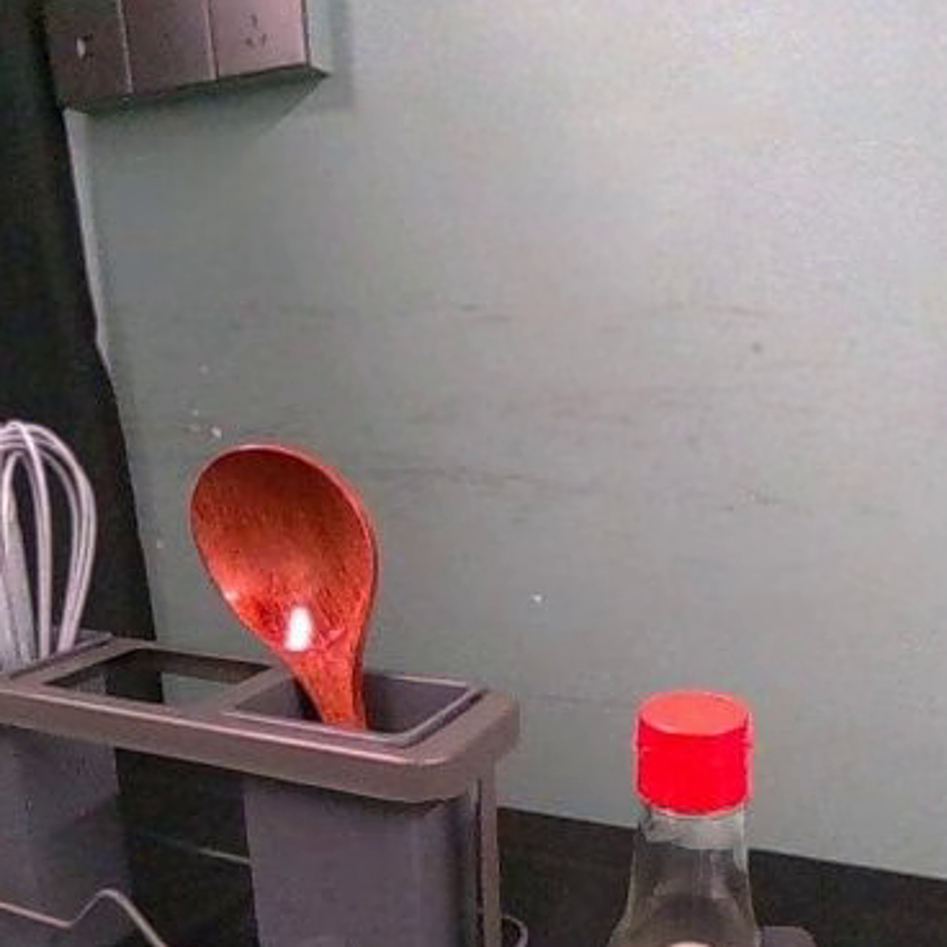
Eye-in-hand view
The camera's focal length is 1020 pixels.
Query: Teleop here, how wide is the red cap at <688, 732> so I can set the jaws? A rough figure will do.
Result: 3 centimeters
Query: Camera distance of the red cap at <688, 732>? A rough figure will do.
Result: 25 centimeters
